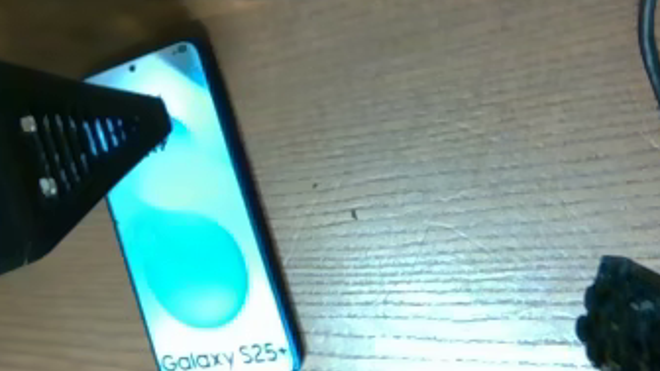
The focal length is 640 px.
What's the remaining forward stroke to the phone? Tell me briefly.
Around 17.3 cm to go.
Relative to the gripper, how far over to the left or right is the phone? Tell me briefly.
For the phone: 2.7 cm to the left.
